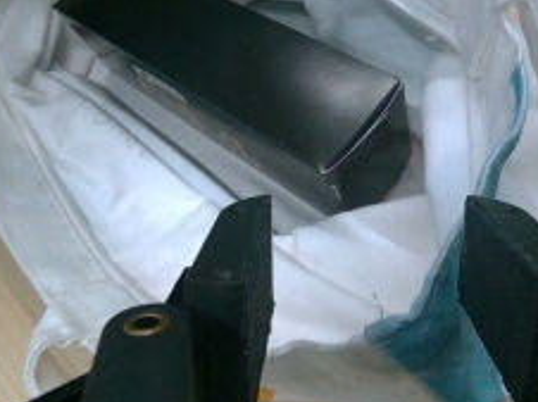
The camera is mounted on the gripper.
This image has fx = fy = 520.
* **the black box width (real):** 7.6 cm
